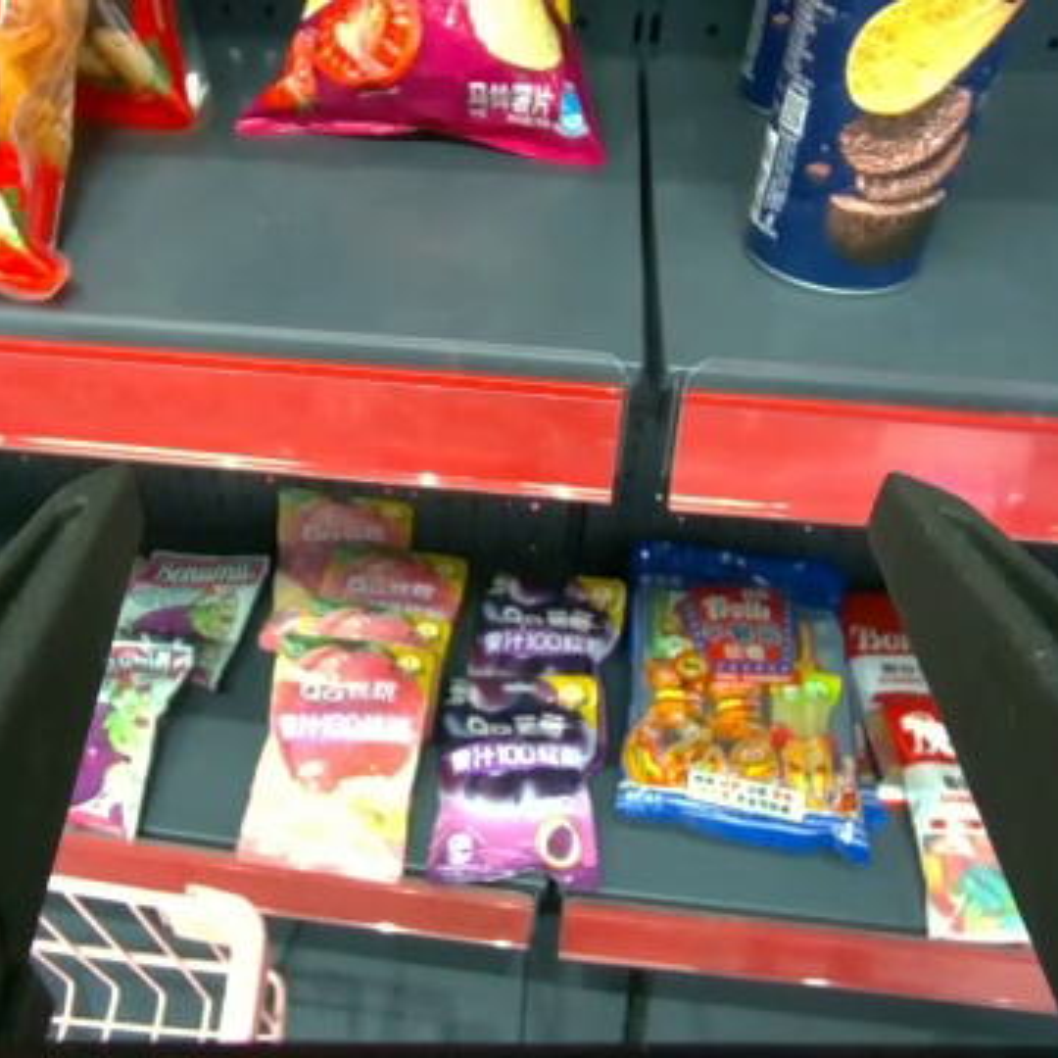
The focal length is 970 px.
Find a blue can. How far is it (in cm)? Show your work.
Position in the image: (883, 104)
Endpoints: (775, 112), (962, 155)
Size in the image = √((962 − 775)² + (155 − 112)²) = 192 px
True size ≈ 6.4 cm
Depth = focal length × true size / size in the image = 970 × 6.4 / 192 = 32.3 cm
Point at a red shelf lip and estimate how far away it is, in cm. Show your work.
Position in the image: (504, 436)
Endpoints: (54, 451), (63, 343)
Size in the image = √((63 − 54)² + (451 − 343)²) = 108 px
True size ≈ 4.0 cm
Depth = focal length × true size / size in the image = 970 × 4.0 / 108 = 35.9 cm
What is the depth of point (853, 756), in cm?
65.8
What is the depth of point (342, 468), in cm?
34.1
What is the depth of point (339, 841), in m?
0.639
